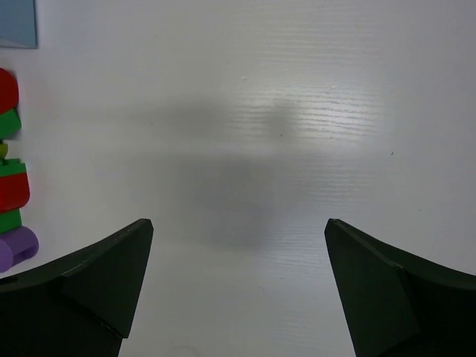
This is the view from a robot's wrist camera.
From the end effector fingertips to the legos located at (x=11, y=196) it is 26 cm.
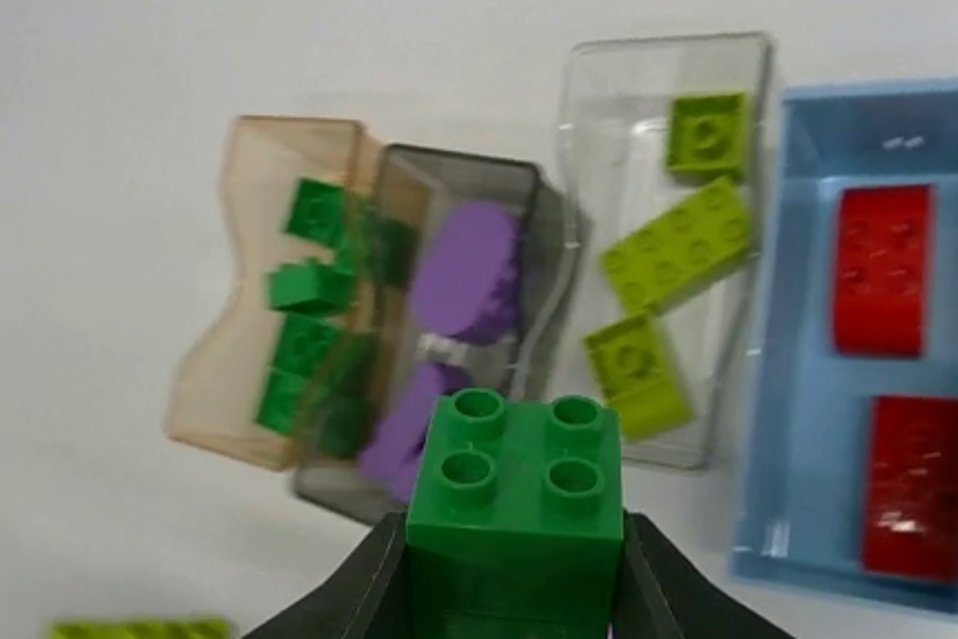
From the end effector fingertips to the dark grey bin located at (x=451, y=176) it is 27 cm.
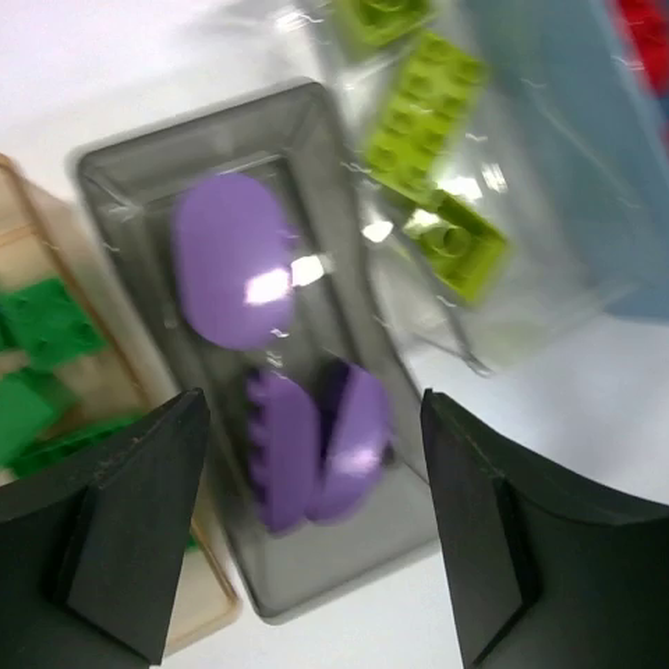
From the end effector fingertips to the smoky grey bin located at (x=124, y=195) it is 9 cm.
